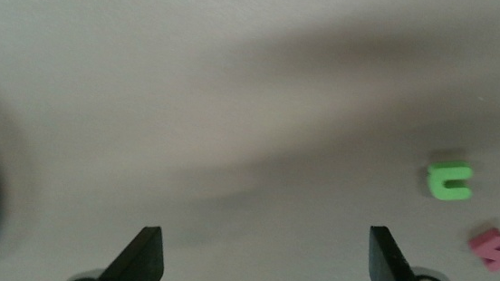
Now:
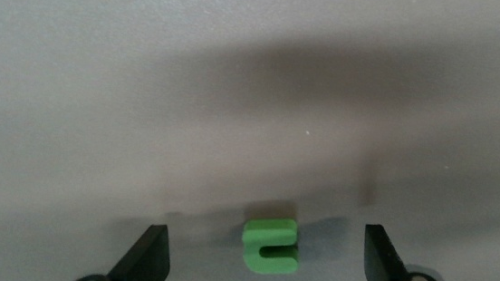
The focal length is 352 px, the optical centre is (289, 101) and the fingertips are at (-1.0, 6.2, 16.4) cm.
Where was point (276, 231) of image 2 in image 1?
[456, 168]
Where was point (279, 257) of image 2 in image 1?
[457, 188]
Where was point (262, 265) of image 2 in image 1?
[445, 193]
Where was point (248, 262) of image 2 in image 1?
[435, 192]
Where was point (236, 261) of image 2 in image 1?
[421, 193]
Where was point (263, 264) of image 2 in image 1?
[446, 192]
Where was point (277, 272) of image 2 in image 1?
[456, 198]
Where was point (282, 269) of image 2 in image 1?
[459, 196]
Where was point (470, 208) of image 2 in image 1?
out of view
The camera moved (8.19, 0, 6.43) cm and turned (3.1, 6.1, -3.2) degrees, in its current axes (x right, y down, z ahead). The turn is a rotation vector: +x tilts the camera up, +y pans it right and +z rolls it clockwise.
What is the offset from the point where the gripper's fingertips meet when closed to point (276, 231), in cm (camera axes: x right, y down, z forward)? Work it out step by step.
In image 1: (456, 168)
Lens distortion: small
With the camera's turn undone = (456, 168) rotated by (-3.1, -6.1, 3.2) degrees = (410, 193)
Shift in x = 410 - 276 = 134 px
Pixels from centre = 410 - 289 = 121 px
Depth = (focal length * move right - pixels from centre * move ahead) / shift = (352 * 8.19 - 121 * 6.43) / 134 = (2882.88 - 778.03) / 134 = 2104.85 / 134 = 15.7 cm
Right of the camera = (x - centre x) * depth / focal length = (276 - 289) * 15.7 / 352 = -0.6 cm
Down from the camera = (y - centre y) * depth / focal length = (231 - 101) * 15.7 / 352 = 5.8 cm
From the fingertips = (right, down, depth) - fingertips = (-0.6, 5.8, 15.7) - (-1.0, 6.2, 16.4) = (0.4, -0.4, -0.7) cm
Between the fingers? yes
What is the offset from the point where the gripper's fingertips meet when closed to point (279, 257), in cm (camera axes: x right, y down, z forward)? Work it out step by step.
In image 1: (457, 188)
Lens distortion: small
With the camera's turn undone = (457, 188) rotated by (-3.1, -6.1, 3.2) degrees = (410, 212)
Shift in x = 410 - 279 = 131 px
Pixels from centre = 410 - 289 = 121 px
Depth = (focal length * move right - pixels from centre * move ahead) / shift = (352 * 8.19 - 121 * 6.43) / 131 = (2882.88 - 778.03) / 131 = 2104.85 / 131 = 16.1 cm
Right of the camera = (x - centre x) * depth / focal length = (279 - 289) * 16.1 / 352 = -0.5 cm
Down from the camera = (y - centre y) * depth / focal length = (257 - 101) * 16.1 / 352 = 7.1 cm
From the fingertips = (right, down, depth) - fingertips = (-0.5, 7.1, 16.1) - (-1.0, 6.2, 16.4) = (0.5, 0.9, -0.3) cm
Between the fingers? yes
